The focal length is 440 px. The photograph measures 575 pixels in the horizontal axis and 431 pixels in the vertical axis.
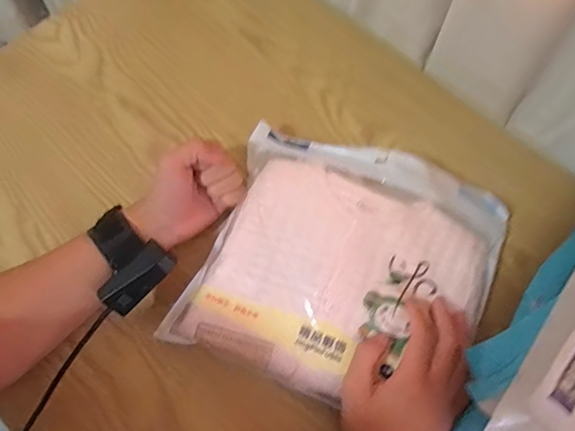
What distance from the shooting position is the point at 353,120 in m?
0.532

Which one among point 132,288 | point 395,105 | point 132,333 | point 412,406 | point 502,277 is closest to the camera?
point 412,406

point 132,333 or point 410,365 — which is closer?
point 410,365

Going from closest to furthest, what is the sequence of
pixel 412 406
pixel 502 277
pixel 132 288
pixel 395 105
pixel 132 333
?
pixel 412 406, pixel 132 288, pixel 132 333, pixel 502 277, pixel 395 105

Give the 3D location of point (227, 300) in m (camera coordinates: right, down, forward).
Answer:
(-0.055, 0.077, 0.397)

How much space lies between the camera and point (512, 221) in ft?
1.578

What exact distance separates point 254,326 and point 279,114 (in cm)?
27.7

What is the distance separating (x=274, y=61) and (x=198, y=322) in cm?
33.9

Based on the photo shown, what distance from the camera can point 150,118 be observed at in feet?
1.735

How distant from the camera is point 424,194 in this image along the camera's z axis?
44.4 cm

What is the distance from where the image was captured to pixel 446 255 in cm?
42.9

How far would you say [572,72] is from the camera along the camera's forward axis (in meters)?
0.420

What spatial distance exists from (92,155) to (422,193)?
0.362 m

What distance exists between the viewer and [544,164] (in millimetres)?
471

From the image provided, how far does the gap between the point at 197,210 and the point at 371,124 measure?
235 millimetres

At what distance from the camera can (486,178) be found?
0.497 m

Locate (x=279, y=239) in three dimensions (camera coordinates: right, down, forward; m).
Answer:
(-0.007, 0.023, 0.410)

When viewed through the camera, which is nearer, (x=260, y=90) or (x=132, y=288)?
(x=132, y=288)

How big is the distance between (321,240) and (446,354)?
14.6 centimetres

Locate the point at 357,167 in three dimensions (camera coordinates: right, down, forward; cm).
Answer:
(7.3, -5.1, 45.8)

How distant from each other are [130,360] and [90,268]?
0.099m

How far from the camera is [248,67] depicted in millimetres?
558
